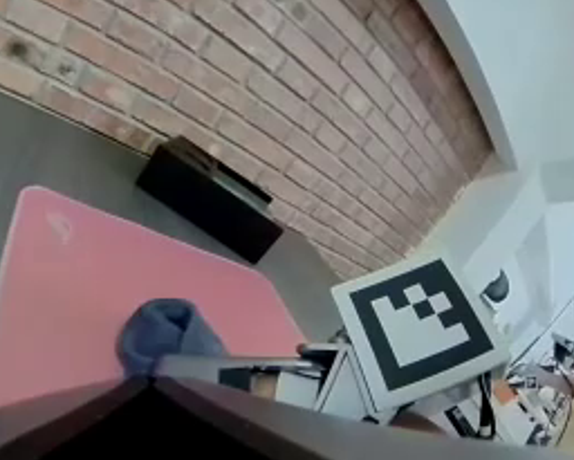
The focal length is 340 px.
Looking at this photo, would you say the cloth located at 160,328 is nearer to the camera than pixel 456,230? Yep.
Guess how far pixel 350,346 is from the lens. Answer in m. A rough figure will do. 0.16 m.
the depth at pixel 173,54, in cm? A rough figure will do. 59 cm.
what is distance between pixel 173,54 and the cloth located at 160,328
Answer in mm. 567 mm.
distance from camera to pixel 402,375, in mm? 147 mm.
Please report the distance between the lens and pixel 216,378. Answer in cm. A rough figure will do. 18 cm.
